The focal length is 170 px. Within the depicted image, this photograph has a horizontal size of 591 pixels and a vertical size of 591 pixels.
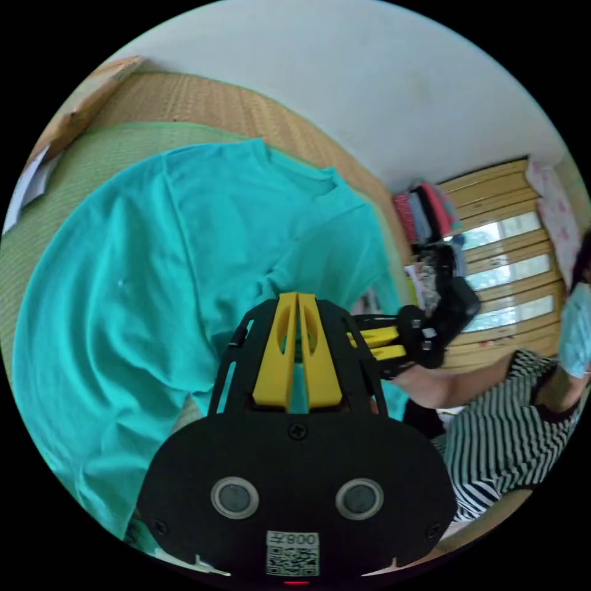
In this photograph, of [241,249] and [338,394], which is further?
[241,249]

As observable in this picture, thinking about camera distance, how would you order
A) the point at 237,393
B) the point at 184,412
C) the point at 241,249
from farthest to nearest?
the point at 241,249 > the point at 184,412 > the point at 237,393

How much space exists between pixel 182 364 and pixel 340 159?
2.560 ft

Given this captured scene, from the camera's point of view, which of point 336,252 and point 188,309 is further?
point 336,252

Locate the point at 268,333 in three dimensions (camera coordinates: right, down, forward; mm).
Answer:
(-15, 17, 89)

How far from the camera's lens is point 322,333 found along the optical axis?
88 mm

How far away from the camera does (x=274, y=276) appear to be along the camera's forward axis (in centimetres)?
21.2

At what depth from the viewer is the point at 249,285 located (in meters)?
0.19

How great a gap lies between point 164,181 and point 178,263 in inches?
4.23

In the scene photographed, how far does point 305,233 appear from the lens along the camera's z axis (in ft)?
0.92

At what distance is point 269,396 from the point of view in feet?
0.20

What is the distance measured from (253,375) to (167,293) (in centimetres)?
13.5

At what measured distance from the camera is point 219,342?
0.529ft

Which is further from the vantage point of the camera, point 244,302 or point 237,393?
point 244,302

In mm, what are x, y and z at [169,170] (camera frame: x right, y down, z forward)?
(-154, -158, 137)

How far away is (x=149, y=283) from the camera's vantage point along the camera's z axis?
0.13 meters

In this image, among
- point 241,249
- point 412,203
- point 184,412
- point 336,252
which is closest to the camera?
point 184,412

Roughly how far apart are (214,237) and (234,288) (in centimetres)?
6.4

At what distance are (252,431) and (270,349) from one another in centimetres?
3.9

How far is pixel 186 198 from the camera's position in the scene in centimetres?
15.6

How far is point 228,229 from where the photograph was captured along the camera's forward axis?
0.19m

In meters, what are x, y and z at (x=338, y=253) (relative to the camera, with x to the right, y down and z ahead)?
(0.084, -0.097, 0.340)

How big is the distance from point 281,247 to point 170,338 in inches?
7.10
